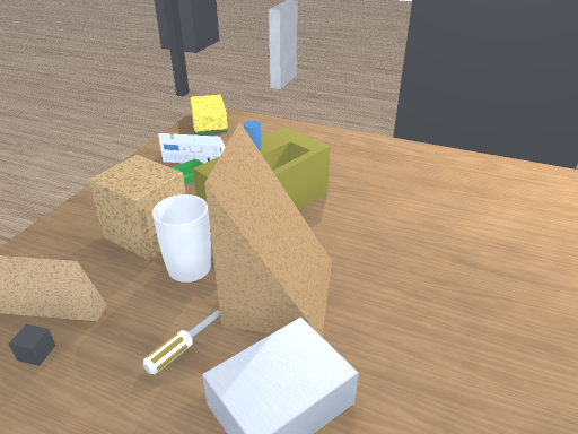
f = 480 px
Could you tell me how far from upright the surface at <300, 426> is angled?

About 0 deg.

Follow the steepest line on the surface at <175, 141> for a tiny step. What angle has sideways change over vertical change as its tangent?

About 0 deg.

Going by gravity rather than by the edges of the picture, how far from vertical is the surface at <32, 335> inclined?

About 90 deg.

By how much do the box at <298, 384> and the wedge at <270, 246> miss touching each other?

About 0.5 in.

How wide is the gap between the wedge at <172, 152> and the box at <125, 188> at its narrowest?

About 5.3 in.

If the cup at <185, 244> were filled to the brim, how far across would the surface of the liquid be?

About 2.2 in.

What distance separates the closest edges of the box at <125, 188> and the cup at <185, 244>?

About 0.8 in.

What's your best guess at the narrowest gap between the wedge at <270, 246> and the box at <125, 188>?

About 3.6 in.

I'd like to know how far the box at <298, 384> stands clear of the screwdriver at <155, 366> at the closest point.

About 2.2 in.

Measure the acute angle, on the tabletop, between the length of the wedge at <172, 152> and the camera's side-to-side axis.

About 7 deg.

